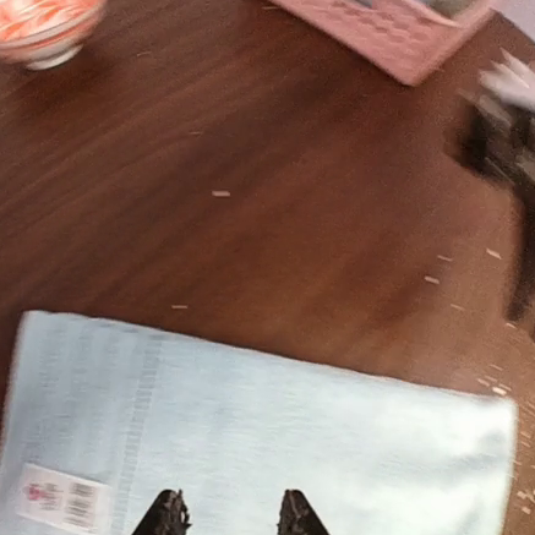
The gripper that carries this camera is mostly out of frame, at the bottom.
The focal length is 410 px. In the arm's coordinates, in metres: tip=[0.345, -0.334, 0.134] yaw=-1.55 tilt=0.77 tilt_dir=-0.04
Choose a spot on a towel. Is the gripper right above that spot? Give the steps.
Towel: pixel (137, 411)
Spot straight below the gripper: (215, 470)
Error right in the picture ≈ -0.042 m
Error up in the picture ≈ 0.031 m
Picture right, in the arm's axes = (cos(yaw), sin(yaw)) = (cos(-1.55), sin(-1.55)) = (0.021, -1.000)
Picture up, in the arm's axes = (-sin(yaw), cos(yaw)) = (1.000, 0.021)
Move = error right × picture right + error up × picture up = -0.042 × (0.021, -1.000) + 0.031 × (1.000, 0.021) = (0.030, 0.043) m
Target = tip + move = (0.345, -0.334) + (0.030, 0.043) = (0.375, -0.291) m
Distance to move = √(0.030² + 0.043²) = 0.052 m
Lined up (within 0.02 m)? 0.052 ≥ 0.02, so no
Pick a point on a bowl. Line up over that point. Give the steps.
Bowl: pixel (37, 29)
Spot straight below the gripper: (215, 470)
Error right in the picture ≈ -0.131 m
Error up in the picture ≈ 0.270 m
Picture right, in the arm's axes = (cos(yaw), sin(yaw)) = (cos(-1.55), sin(-1.55)) = (0.021, -1.000)
Picture up, in the arm's axes = (-sin(yaw), cos(yaw)) = (1.000, 0.021)
Move = error right × picture right + error up × picture up = -0.131 × (0.021, -1.000) + 0.270 × (1.000, 0.021) = (0.267, 0.137) m
Target = tip + move = (0.345, -0.334) + (0.267, 0.137) = (0.612, -0.197) m
Distance to move = √(0.267² + 0.137²) = 0.300 m
Already lined up (within 0.02 m)? 0.300 ≥ 0.02, so no
